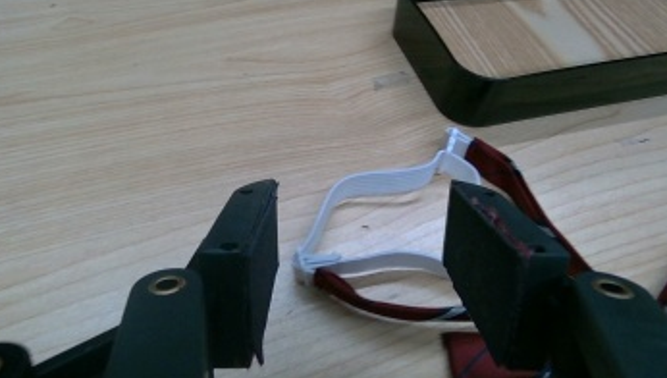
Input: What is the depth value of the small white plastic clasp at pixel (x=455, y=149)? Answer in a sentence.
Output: In camera coordinates, the small white plastic clasp at pixel (x=455, y=149) has a depth of 19.0 cm.
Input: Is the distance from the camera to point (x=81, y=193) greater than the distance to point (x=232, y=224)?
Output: Yep.
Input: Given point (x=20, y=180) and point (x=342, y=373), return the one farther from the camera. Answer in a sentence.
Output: Seen from the camera, of point (x=20, y=180) and point (x=342, y=373) the further one is point (x=20, y=180).
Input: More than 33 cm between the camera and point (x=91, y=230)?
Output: Nope.
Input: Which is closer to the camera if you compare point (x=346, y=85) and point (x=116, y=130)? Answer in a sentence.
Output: Measured from the camera, the closer of point (x=346, y=85) and point (x=116, y=130) is point (x=116, y=130).
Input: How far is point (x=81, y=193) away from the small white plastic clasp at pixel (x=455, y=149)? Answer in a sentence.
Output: Going straight from point (x=81, y=193) to the small white plastic clasp at pixel (x=455, y=149) covers 16.3 cm.
